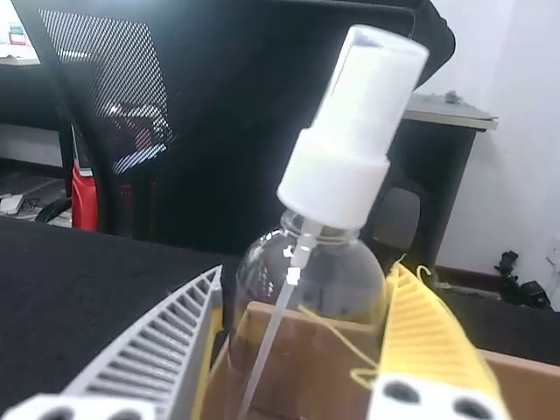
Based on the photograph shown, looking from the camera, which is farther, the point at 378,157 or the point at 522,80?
the point at 522,80

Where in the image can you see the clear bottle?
(342,272)

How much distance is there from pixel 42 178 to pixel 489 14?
2151 mm

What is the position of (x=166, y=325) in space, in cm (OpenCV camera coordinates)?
(-2.5, 2.9, 9.5)

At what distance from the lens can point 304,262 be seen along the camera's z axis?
0.336 feet

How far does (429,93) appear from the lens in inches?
53.42

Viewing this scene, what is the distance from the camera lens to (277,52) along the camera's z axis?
427 mm

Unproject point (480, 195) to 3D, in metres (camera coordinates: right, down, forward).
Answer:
(0.700, -0.030, 1.329)

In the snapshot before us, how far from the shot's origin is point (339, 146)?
9.9 cm

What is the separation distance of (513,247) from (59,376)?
1.425m

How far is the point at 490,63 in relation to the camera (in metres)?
1.235

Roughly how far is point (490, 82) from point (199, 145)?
1.127m

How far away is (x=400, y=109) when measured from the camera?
0.098 meters

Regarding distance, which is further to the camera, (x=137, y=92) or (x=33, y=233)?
(x=137, y=92)

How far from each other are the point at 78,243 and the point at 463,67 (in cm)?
133.0

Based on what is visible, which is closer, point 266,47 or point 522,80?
point 266,47

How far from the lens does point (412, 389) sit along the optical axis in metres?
0.074

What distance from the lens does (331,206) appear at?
0.101 meters
